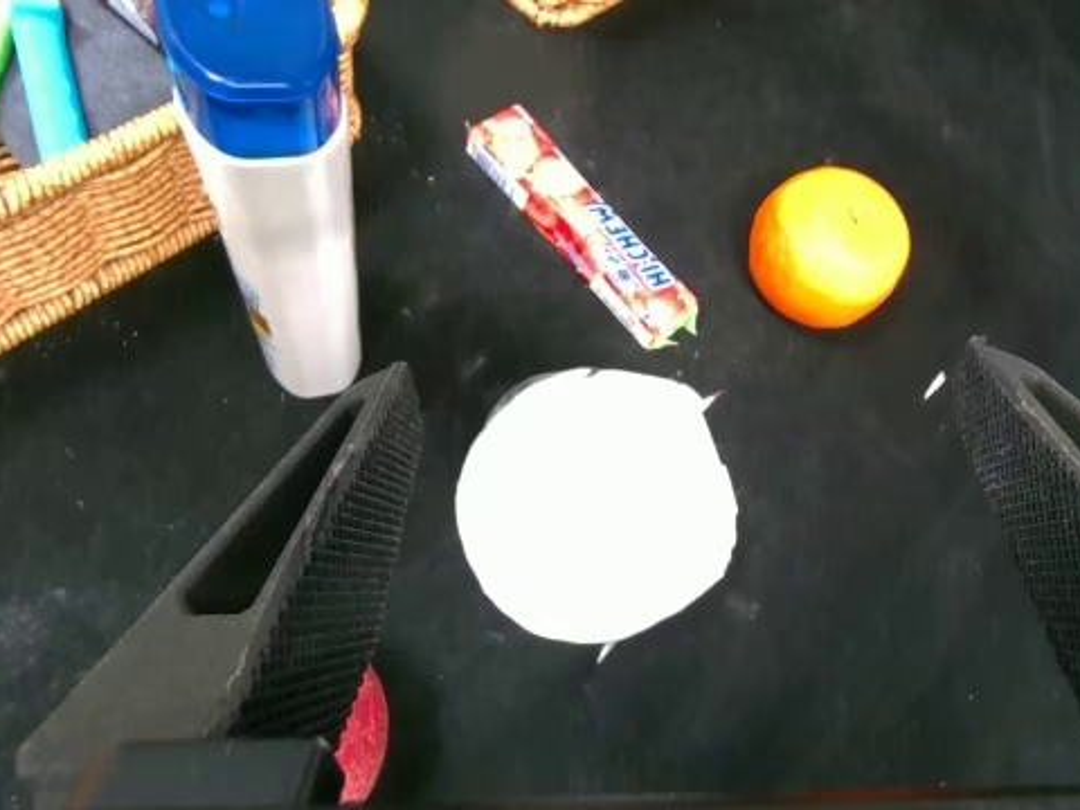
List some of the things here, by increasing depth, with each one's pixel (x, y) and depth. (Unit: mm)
- white bottle blue lid: [253, 77]; 135 mm
- red round object: [361, 750]; 201 mm
- white round paper disc: [595, 505]; 268 mm
- orange fruit: [829, 246]; 321 mm
- Hi-Chew candy pack: [511, 147]; 325 mm

